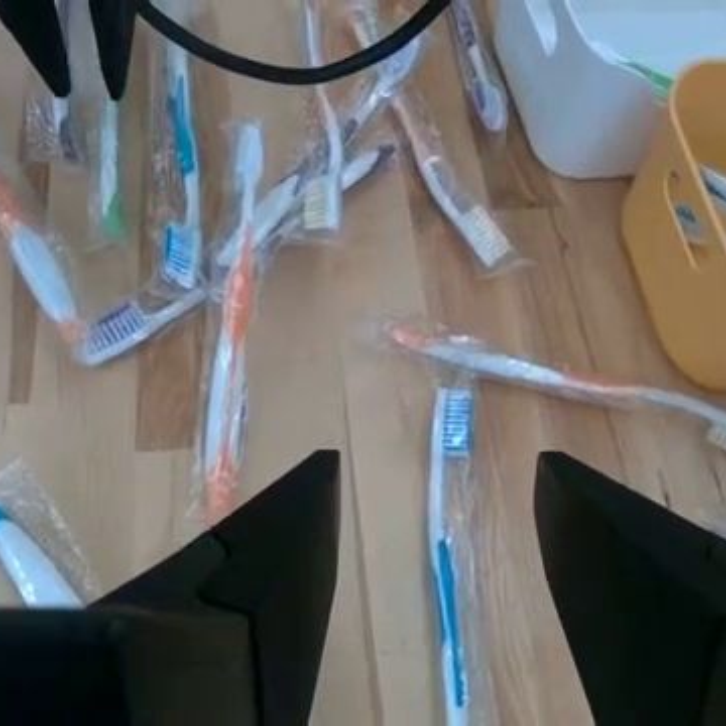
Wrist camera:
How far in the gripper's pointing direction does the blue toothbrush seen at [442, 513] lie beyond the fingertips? 14.0cm.
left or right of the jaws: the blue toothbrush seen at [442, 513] Right.
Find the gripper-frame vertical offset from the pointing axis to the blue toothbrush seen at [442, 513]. Down by 9.9cm.
